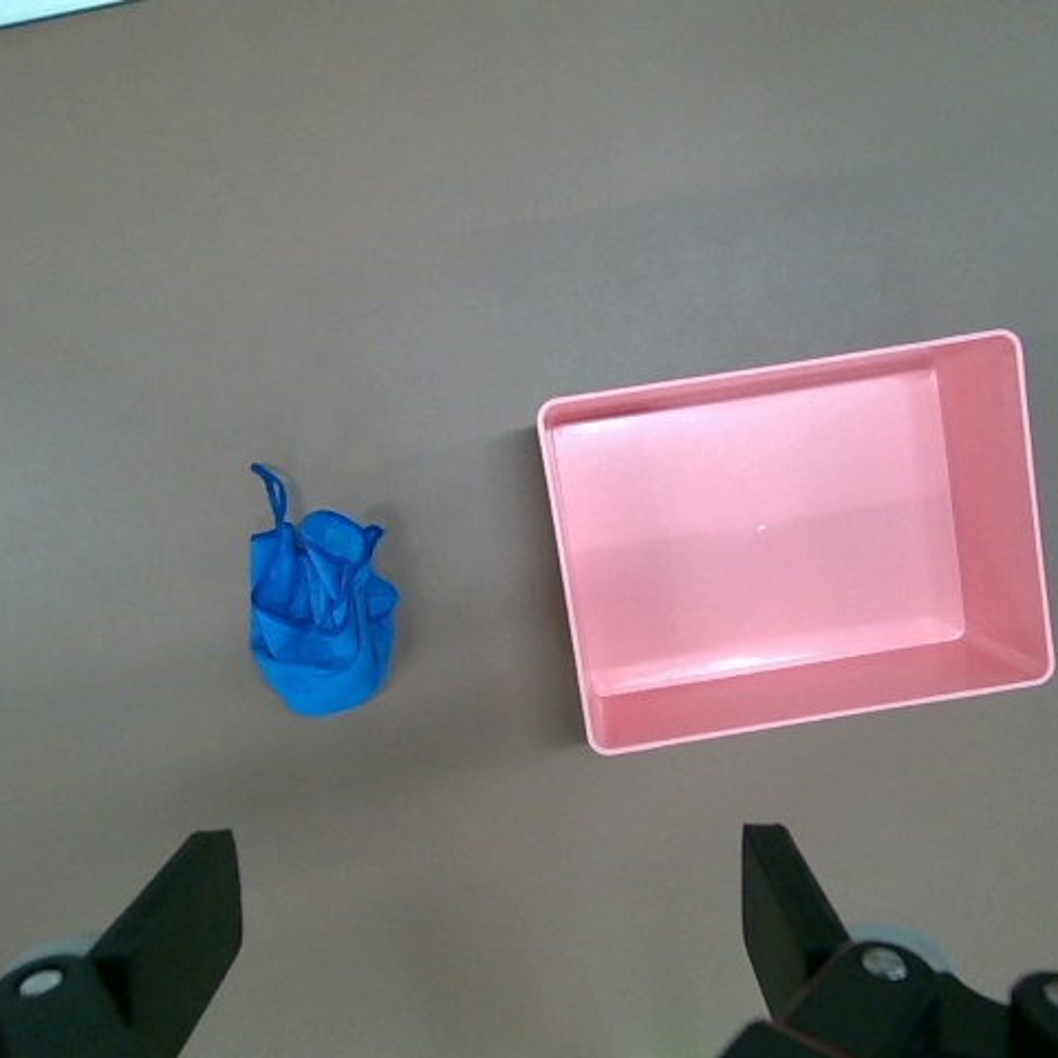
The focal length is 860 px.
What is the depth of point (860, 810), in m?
0.68
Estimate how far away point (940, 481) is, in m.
0.65
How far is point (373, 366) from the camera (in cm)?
64.1
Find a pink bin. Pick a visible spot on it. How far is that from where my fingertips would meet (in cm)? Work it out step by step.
Where the fingertips would meet: pixel (491, 842), depth ≈ 16.4 cm
Pink bin: pixel (799, 541), depth ≈ 65.4 cm
Ahead = object depth - fingertip depth = 65.4 - 16.4 = 49.0 cm
Right of the fingertips ≈ 20.3 cm
Down from the fingertips ≈ -5.3 cm
Distance = √(ahead² + right² + down²) = √(49.0² + 20.3² + (-5.3)²) = 53.3 cm
